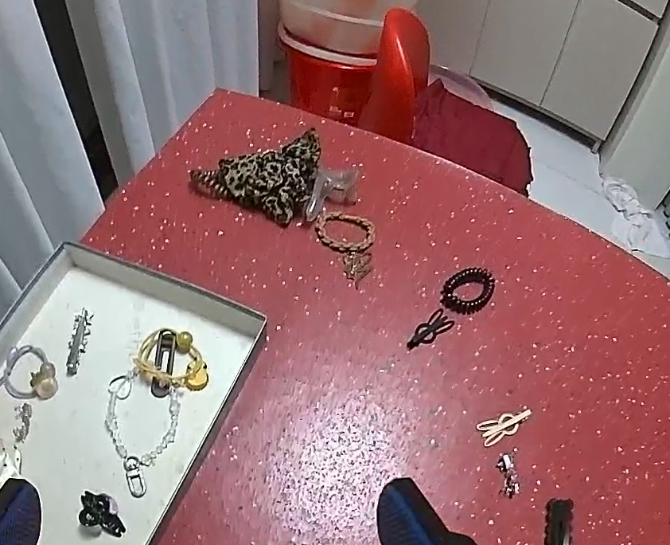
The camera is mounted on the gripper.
distance from camera to pixel (x=321, y=303): 44.3 cm
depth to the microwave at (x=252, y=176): not in view
